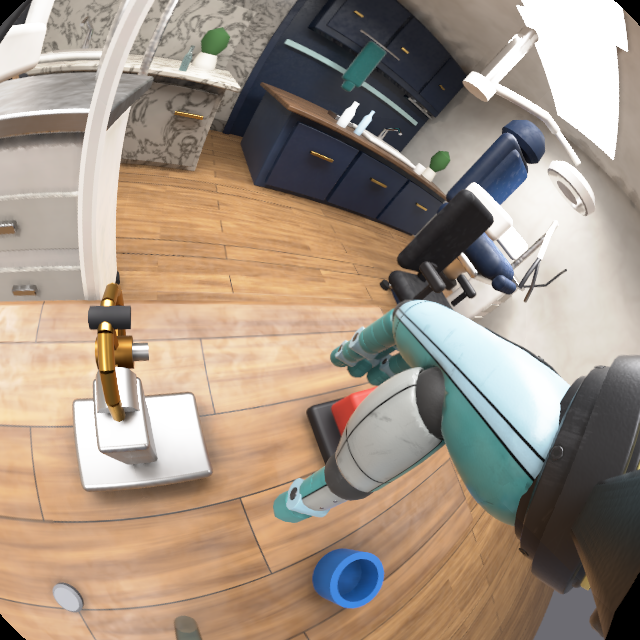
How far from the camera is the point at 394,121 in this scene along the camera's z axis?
3427 millimetres

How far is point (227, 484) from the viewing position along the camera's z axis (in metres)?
0.300

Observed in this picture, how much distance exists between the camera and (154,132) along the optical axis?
1402mm

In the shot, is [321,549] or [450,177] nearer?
[321,549]

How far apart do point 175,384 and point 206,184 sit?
7.164 ft

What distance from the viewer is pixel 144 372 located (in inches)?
12.76

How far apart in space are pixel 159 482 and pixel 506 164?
8.213 feet

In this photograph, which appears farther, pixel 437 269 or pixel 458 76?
pixel 458 76

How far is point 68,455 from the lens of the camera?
0.194 m

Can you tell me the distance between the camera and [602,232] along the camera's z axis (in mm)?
1686

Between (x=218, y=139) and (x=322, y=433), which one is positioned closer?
(x=322, y=433)

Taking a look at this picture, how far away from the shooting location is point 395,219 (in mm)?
3340

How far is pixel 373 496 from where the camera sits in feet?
1.300

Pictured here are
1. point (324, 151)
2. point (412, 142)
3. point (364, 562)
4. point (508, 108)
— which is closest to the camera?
point (364, 562)

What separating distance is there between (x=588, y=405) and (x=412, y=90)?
454.9 cm

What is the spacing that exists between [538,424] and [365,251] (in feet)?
9.046

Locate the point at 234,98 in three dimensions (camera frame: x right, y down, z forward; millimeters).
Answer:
(-1121, -2904, 2439)

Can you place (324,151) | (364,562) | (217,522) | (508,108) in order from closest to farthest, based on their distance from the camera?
(217,522), (364,562), (324,151), (508,108)

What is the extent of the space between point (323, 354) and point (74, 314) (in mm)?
477

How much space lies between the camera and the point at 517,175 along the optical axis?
1549mm

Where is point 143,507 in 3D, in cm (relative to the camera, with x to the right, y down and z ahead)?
(-22.6, 24.0, 21.9)

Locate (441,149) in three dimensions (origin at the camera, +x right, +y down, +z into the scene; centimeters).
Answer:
(204.3, -286.8, 342.6)

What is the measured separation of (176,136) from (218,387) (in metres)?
2.199
